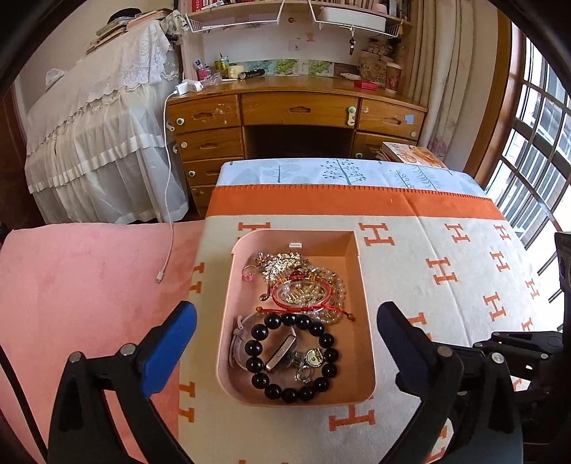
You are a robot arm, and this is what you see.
Prompt: How far off is the surface at (x=423, y=121) from whoever took this picture, in inches? Leave out the unit.
Response: 29.8

Prompt: Quick check: how far is the surface at (x=218, y=228) from the surface at (x=470, y=252), in inches? Leave out the unit.
Response: 16.2

Prompt: Now determine: the surface at (x=248, y=349) or the surface at (x=470, y=252), which is farther from the camera?
Response: surface at (x=470, y=252)

Prompt: what depth is the surface at (x=113, y=296) at
(Unit: inches) Leave out the unit.
Response: 14.3

